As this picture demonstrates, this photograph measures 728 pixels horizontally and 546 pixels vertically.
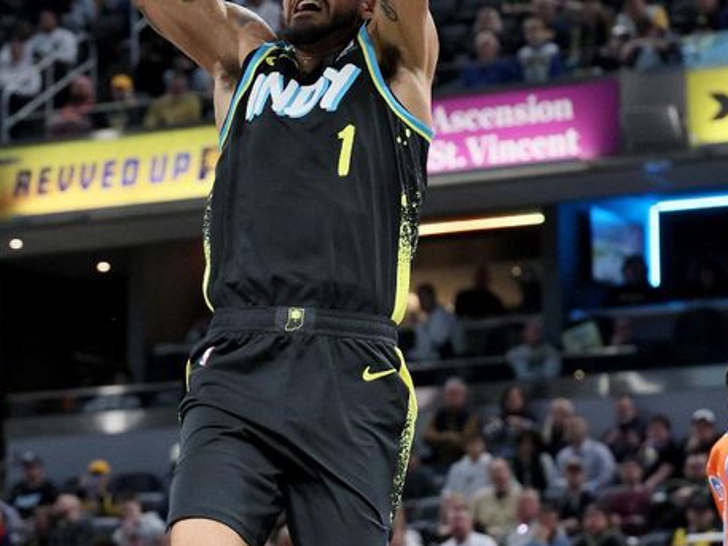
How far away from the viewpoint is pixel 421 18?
577 centimetres

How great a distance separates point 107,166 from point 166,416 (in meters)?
2.76

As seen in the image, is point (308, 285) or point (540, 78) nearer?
point (308, 285)

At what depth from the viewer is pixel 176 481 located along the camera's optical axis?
5389mm

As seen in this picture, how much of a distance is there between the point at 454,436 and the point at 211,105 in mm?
4689

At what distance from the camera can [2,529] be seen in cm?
1905

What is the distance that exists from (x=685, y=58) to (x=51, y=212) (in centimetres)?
705

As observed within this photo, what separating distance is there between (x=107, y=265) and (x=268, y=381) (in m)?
22.0

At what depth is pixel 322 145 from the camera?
5.64 m

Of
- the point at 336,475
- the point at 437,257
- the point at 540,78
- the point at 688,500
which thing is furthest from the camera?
the point at 437,257

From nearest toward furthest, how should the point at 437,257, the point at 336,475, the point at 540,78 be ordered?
the point at 336,475, the point at 540,78, the point at 437,257

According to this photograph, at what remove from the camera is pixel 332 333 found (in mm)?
5489

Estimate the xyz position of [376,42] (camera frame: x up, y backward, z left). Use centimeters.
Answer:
(63, -581, -3)

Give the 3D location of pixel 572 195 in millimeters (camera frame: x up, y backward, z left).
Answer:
(810, -22162, -2162)

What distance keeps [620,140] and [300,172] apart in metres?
14.6

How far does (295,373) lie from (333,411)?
0.14 metres

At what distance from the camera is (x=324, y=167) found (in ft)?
18.4

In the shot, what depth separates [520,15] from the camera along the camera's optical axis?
21.1 m

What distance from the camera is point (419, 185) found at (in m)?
5.80

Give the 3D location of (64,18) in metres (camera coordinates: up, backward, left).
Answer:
(2.92, -24.23, 3.43)

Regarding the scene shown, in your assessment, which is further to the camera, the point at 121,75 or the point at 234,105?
the point at 121,75

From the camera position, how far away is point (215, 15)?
608 centimetres

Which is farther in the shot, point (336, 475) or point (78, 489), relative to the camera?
point (78, 489)
